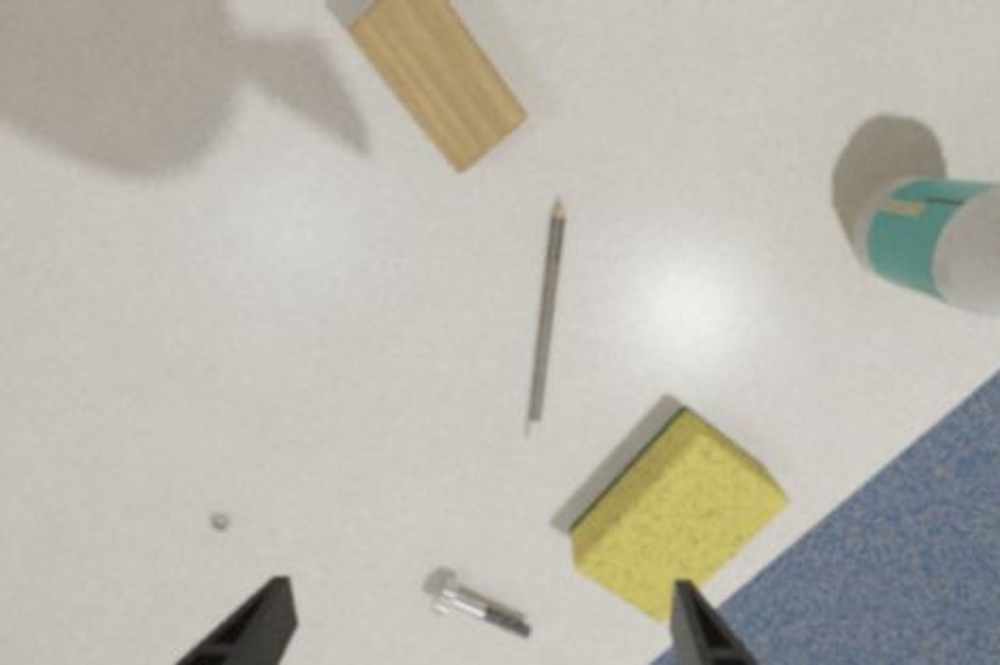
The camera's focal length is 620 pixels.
<question>What's the depth to the bottle at x=977, y=244? Reply in plain English.</question>
<answer>That's 0.24 m.</answer>
<question>Which way is the block at x=440, y=77 from the hand, and how far along each of the hand's axes? Reply in plain English.</question>
<answer>Approximately 0.03 m left, 0.10 m up and 0.19 m forward.</answer>
<question>is it lined up with the pencil at x=546, y=320 within 0.007 m or not
Yes or no?</question>
<answer>no</answer>
<question>Operator question: how far should I jog the arm left/right and up/down to center on the bolt at x=476, y=608? Reply in plain English.</question>
<answer>Shift it 0.03 m left and 0.19 m down.</answer>
<question>Are my finger tips less than 0.58 m off from the nut at x=220, y=527? Yes or no?</question>
<answer>yes</answer>
<question>Is the bolt at x=476, y=608 still farther away than 0.5 m along the line the tool tip is pointing? Yes or no?</question>
<answer>no</answer>
